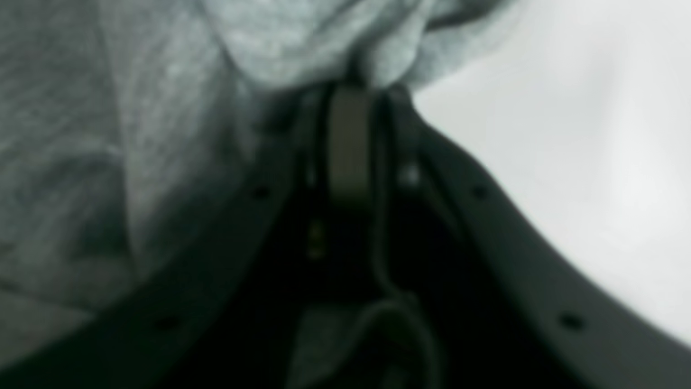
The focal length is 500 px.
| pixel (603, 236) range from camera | 0.125 meters |
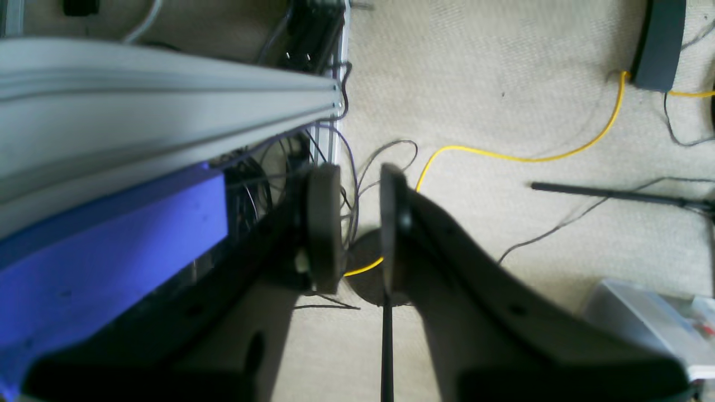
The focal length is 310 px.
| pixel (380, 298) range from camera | 0.789 meters |
